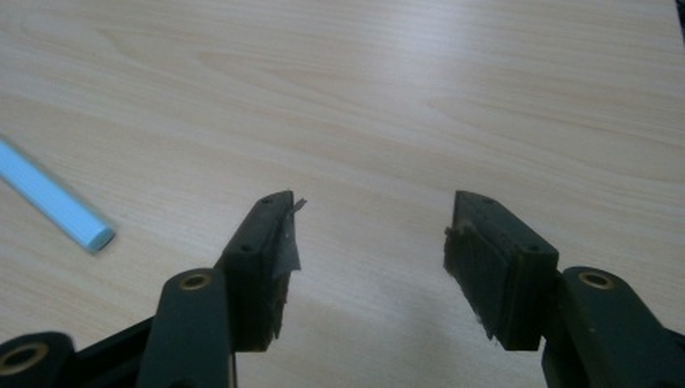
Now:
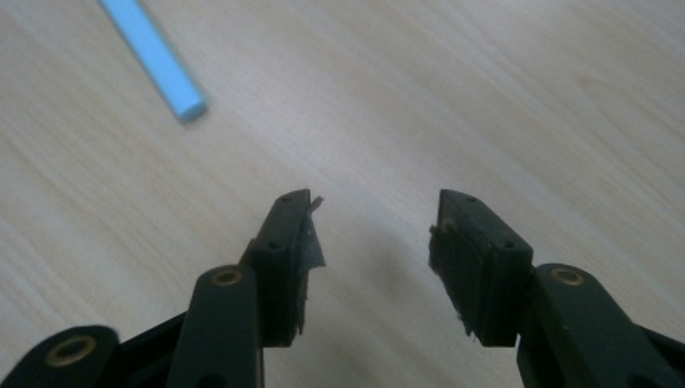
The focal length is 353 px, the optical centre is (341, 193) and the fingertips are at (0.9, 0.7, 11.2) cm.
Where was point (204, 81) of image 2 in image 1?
[109, 213]
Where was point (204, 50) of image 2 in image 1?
[106, 189]
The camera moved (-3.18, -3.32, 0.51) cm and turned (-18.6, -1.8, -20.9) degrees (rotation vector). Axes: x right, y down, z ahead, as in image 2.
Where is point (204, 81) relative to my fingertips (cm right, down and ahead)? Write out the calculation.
Same point in image 1: (109, 213)
Lens distortion: small
With the camera's turn undone = (109, 213) rotated by (18.6, 1.8, 20.9) degrees = (138, 11)
Shift in y = 11 - 81 = -70 px
Pixels from centre = 11 - 193 = -182 px
Depth = (focal length × move down - pixels from centre × move ahead) / shift = (353 × (-3.32) - (-182) × 0.51) / (-70) = (-1171.96 - (-92.82)) / (-70) = -1079.14 / (-70) = 15.4 cm
Right of the camera = (x - centre x) × depth / focal length = (204 - 341) × 15.4 / 353 = -6.0 cm
Down from the camera = (y - centre y) × depth / focal length = (81 - 193) × 15.4 / 353 = -4.9 cm
Offset = (right, down, depth) - fingertips = (-6.0, -4.9, 15.4) - (0.9, 0.7, 11.2) = (-6.9, -5.6, 4.2) cm
If I closed now, would that point be between the fingertips? no
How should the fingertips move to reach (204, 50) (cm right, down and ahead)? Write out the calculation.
Same point in image 1: (106, 189)
Lens distortion: small
With the camera's turn undone = (106, 189) rotated by (18.6, 1.8, 20.9) degrees = (139, -18)
Shift in y = -18 - 50 = -68 px
Pixels from centre = -18 - 193 = -211 px
Depth = (focal length × move down - pixels from centre × move ahead) / shift = (353 × (-3.32) - (-211) × 0.51) / (-68) = (-1171.96 - (-107.61)) / (-68) = -1064.35 / (-68) = 15.7 cm
Right of the camera = (x - centre x) × depth / focal length = (204 - 341) × 15.7 / 353 = -6.1 cm
Down from the camera = (y - centre y) × depth / focal length = (50 - 193) × 15.7 / 353 = -6.4 cm
Offset = (right, down, depth) - fingertips = (-6.1, -6.4, 15.7) - (0.9, 0.7, 11.2) = (-7.0, -7.1, 4.5) cm
If I closed now, would that point be between the fingertips? no
